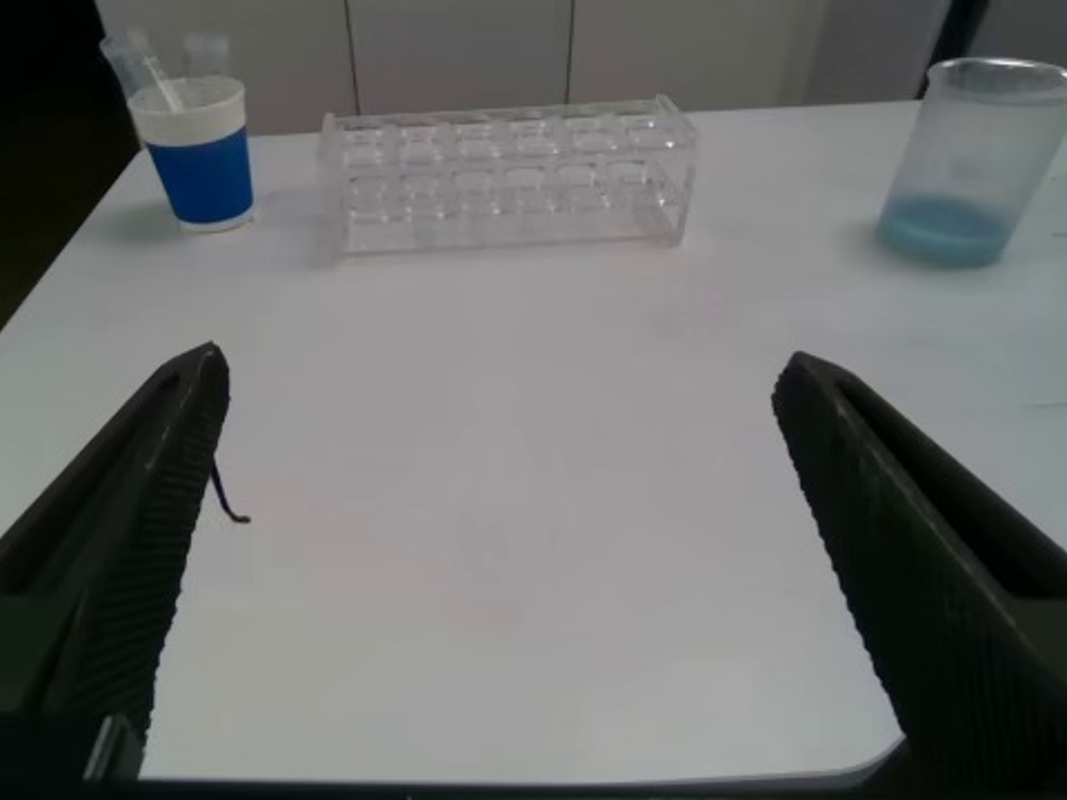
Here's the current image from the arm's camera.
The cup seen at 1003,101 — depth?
38.4 centimetres
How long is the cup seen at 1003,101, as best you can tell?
12.1 centimetres
